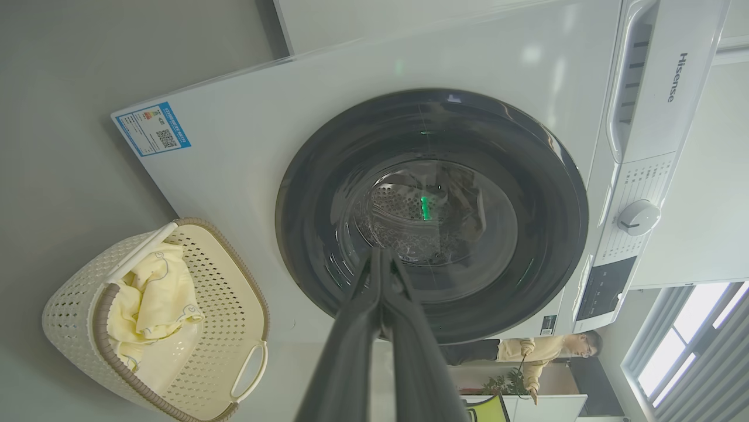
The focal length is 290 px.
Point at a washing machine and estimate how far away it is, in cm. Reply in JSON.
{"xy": [464, 142], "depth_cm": 37.5}
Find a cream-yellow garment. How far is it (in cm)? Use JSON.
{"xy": [154, 303], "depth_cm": 39.6}
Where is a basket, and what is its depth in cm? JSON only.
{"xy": [193, 364], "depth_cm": 52.3}
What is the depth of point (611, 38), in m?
0.300
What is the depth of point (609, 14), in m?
0.291
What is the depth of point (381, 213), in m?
0.521
